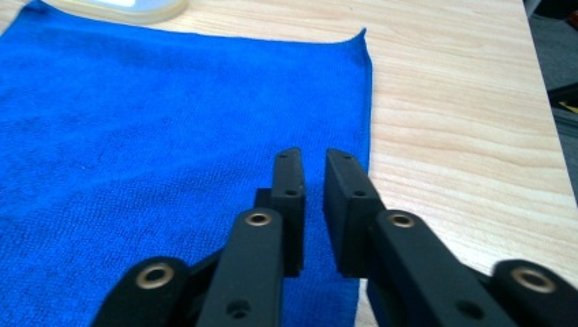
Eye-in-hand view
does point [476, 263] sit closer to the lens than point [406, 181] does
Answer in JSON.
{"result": true}

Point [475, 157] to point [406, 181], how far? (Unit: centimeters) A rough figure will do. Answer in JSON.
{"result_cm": 5}

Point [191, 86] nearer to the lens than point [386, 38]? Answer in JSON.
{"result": true}

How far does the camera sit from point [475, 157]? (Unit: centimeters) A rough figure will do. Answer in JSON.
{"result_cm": 18}

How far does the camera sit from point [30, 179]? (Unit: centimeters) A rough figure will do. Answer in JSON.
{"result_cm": 16}

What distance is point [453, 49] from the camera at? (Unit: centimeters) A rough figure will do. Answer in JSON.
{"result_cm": 24}

